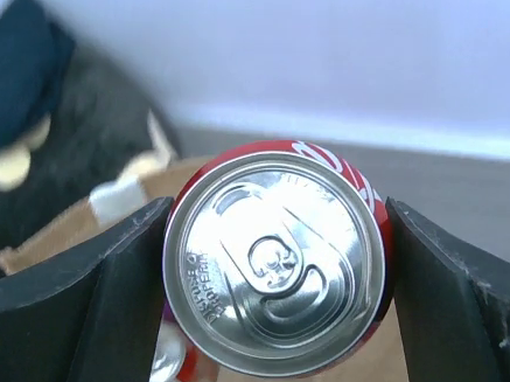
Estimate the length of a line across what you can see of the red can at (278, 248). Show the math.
True size ≈ 5.7 cm
Edges: (278, 140), (278, 376)
Size in the image = 376 - 140 = 236 px
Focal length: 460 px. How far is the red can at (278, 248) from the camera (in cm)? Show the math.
Depth = focal length * true size / size in the image = 460 * 5.7 / 236 = 11.1 cm
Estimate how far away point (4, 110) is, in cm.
47.8
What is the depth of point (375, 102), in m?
0.63
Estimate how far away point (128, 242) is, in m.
0.11
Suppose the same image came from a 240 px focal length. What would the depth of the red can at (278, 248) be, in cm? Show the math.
Depth = focal length * true size / size in the image = 240 * 5.7 / 236 = 5.8 cm
